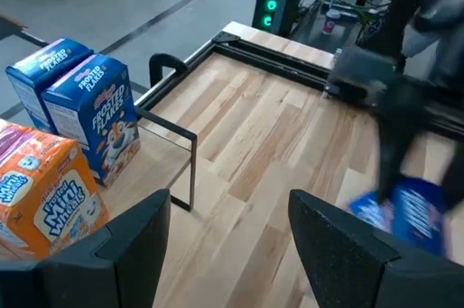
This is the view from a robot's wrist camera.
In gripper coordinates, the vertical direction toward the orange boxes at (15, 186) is down.
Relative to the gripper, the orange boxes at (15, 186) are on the left.
